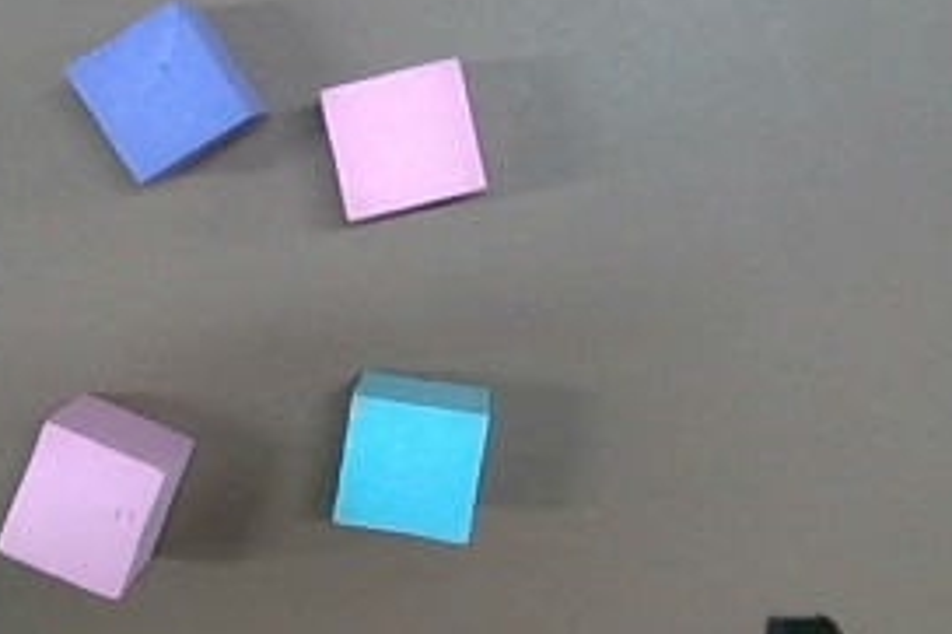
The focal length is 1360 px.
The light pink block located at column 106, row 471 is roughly 6.3 cm across.
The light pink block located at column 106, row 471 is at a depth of 59.5 cm.
